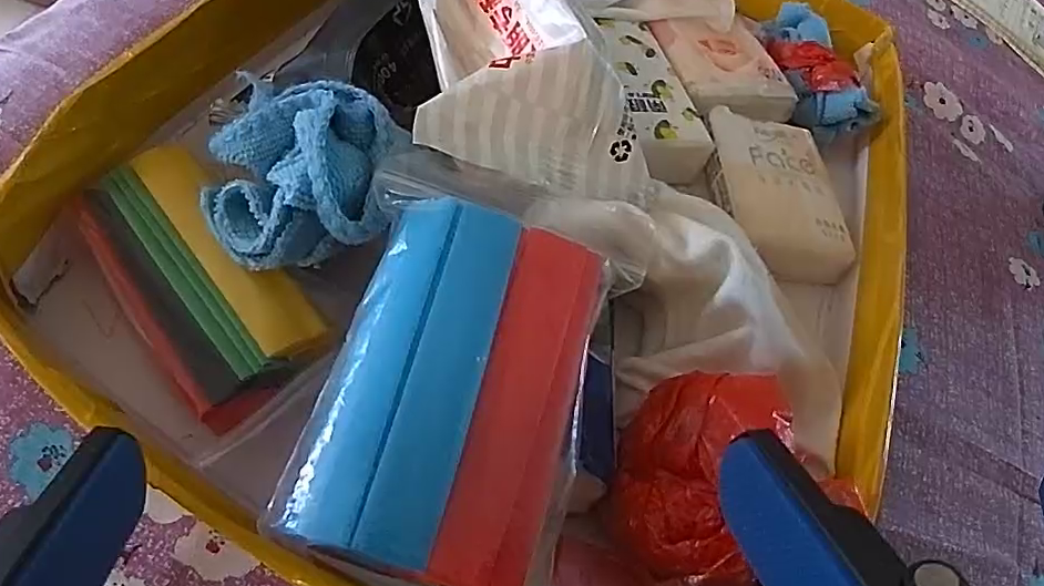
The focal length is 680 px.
(1) Which side edge, left or right, could the red plastic bag located at [682, 486] reach with the shorter sideways trip?
Solution: right
(2) Which side of the blue cloth located at [305, 165] would you tap to send it away from the middle of the picture, right or left?
Solution: right
